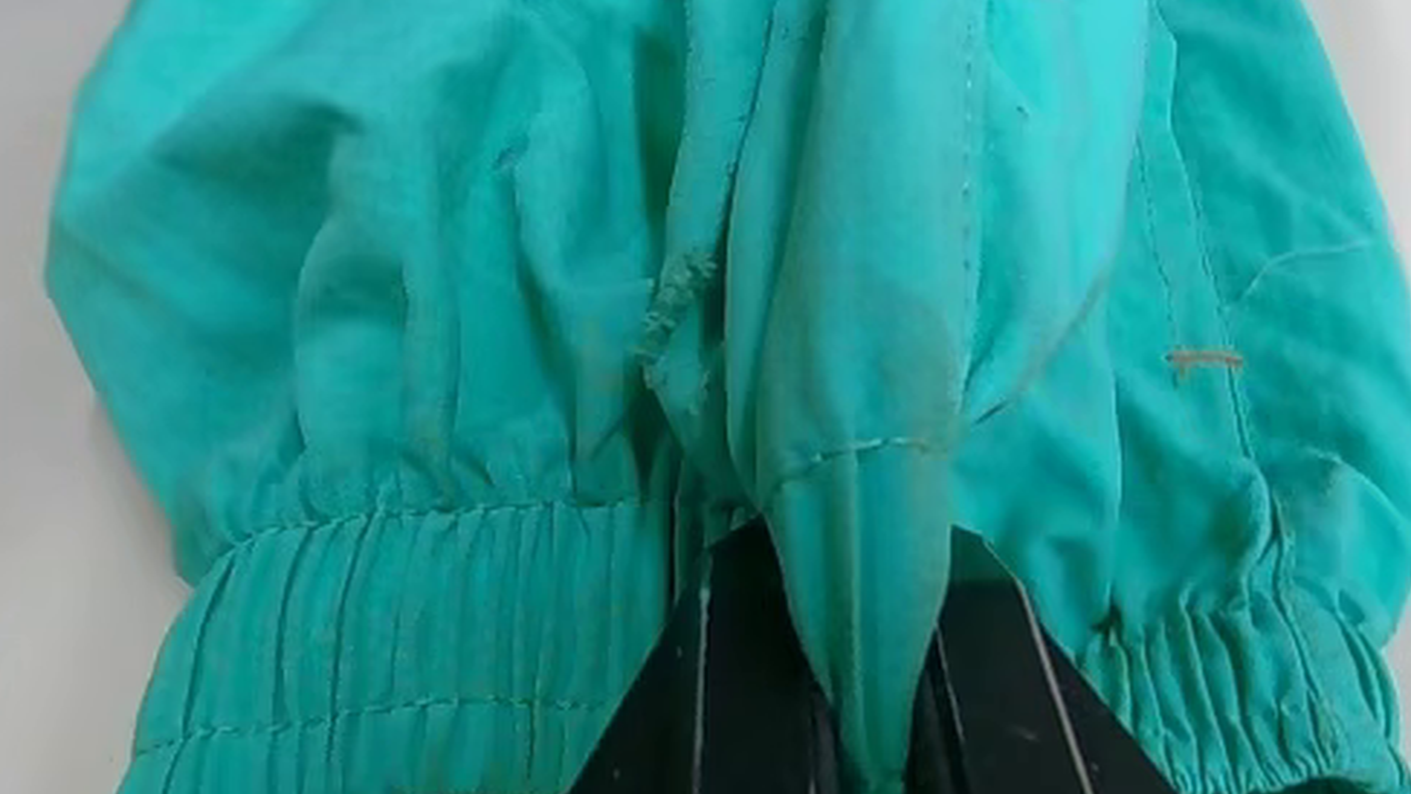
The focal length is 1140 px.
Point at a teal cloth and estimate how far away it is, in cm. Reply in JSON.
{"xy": [624, 149], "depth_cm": 13.0}
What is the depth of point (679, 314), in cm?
9.6
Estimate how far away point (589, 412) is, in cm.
10.8
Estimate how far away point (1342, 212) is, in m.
0.160
